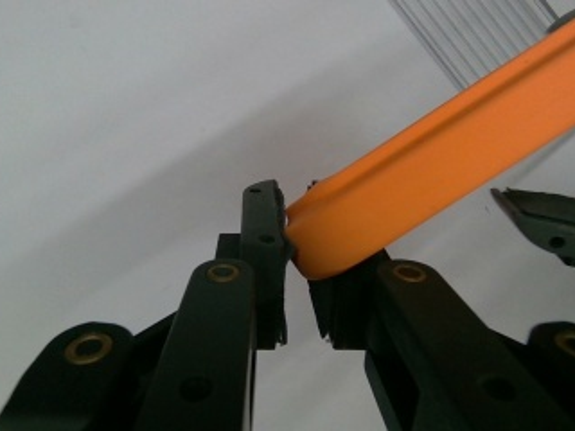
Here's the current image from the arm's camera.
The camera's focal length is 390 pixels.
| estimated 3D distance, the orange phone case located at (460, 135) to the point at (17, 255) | 21.0 centimetres |
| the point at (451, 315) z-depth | 6.6 centimetres |
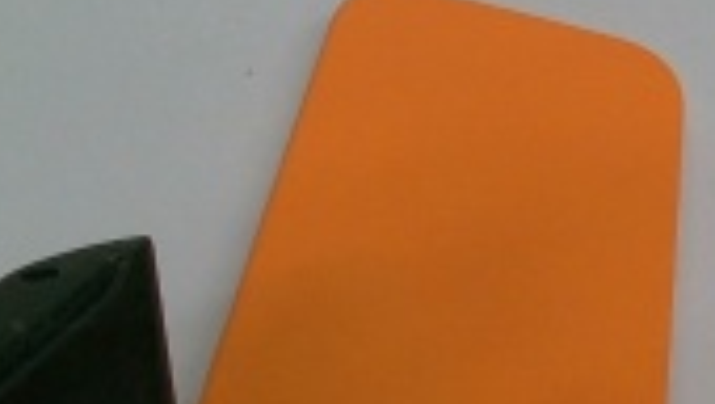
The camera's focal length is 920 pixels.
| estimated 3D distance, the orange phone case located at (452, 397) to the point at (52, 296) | 8.0 centimetres |
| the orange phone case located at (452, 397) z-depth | 14.8 centimetres |
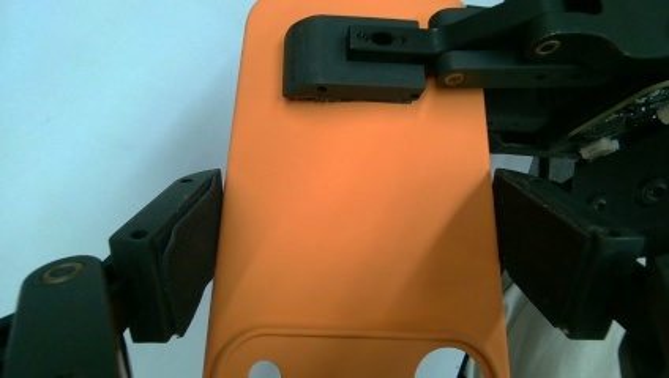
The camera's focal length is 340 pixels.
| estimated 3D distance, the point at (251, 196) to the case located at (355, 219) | 2.7 centimetres |
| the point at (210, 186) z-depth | 8.9 centimetres |
